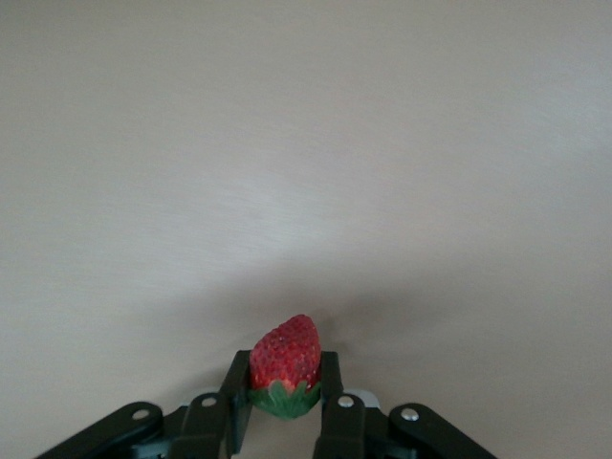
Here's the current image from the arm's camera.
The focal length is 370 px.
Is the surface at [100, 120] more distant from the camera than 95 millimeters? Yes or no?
yes
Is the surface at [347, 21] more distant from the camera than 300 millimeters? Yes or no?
no
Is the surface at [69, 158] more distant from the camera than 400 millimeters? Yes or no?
no
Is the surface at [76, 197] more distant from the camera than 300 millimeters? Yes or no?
no
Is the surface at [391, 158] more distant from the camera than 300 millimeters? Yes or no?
no
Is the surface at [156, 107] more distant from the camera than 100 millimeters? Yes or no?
yes
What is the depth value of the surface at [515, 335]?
181 millimeters
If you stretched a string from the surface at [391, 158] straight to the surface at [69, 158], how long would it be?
159 millimeters
